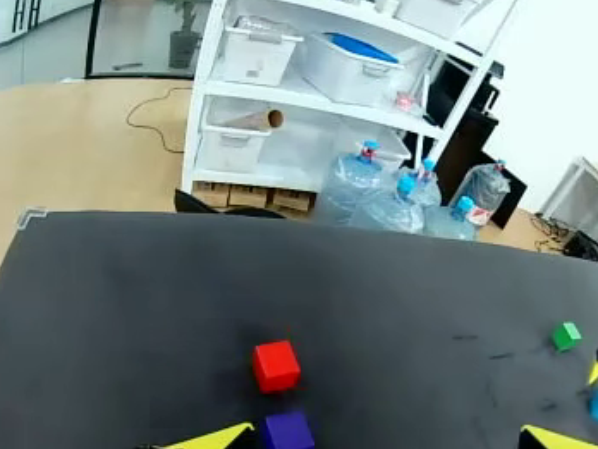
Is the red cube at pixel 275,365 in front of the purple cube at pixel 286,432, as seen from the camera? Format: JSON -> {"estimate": false}
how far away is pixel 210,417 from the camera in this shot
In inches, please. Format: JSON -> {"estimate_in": 10}
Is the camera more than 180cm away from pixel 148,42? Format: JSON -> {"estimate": true}
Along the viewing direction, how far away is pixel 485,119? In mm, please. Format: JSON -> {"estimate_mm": 1733}
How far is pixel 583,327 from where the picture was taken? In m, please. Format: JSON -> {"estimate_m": 0.45}
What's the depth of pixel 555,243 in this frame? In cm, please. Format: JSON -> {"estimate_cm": 234}
